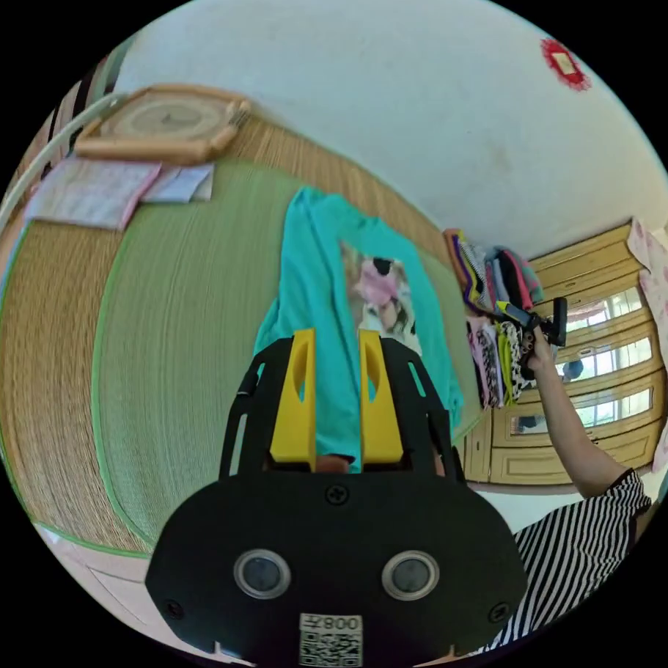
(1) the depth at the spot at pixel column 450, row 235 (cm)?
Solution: 108.7 cm
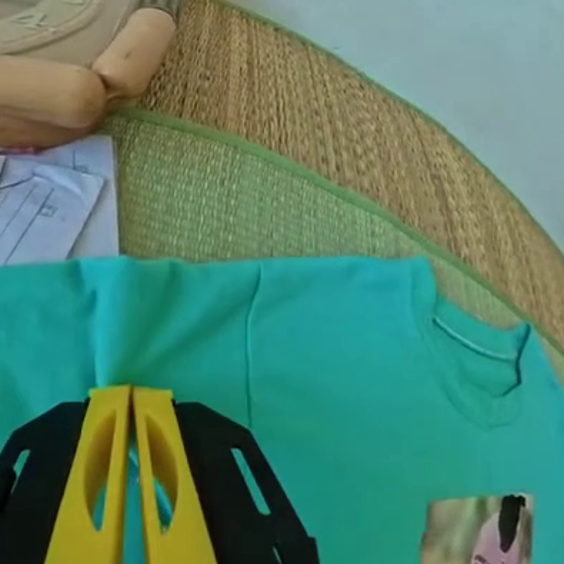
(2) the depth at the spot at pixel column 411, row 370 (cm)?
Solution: 36.8 cm
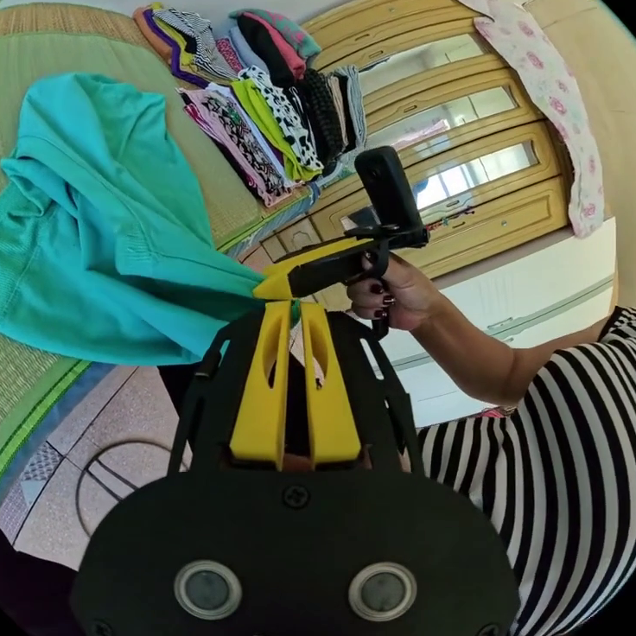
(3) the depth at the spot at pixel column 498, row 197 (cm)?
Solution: 138.4 cm
